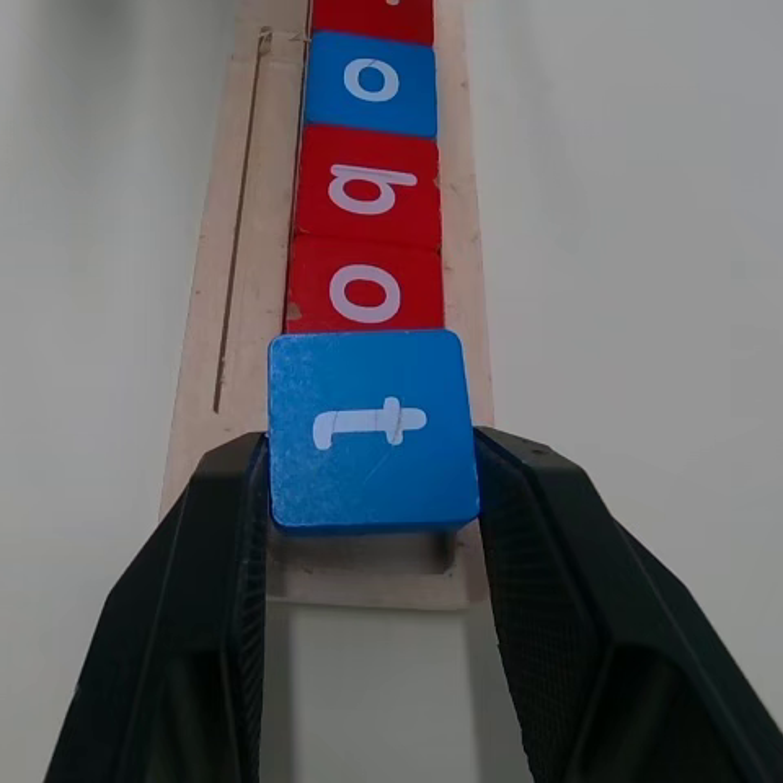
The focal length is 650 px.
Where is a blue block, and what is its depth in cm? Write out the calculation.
Position in the image: (369, 406)
Endpoints: (269, 436), (473, 429)
Span in pixels = √((473 − 269)² + (436 − 429)²) = 204 px
True span ≈ 3.0 cm
Depth = focal length × true span / span in pixels = 650 × 3.0 / 204 = 9.6 cm
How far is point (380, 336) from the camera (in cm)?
10.1
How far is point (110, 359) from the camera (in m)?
0.129
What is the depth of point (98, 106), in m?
0.157
